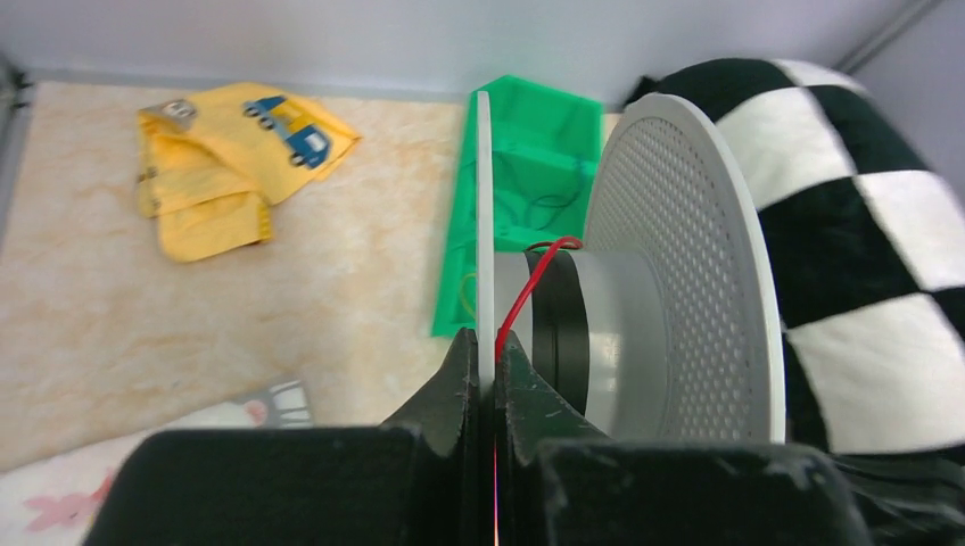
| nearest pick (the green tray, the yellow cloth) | the yellow cloth |
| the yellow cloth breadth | 10 inches |
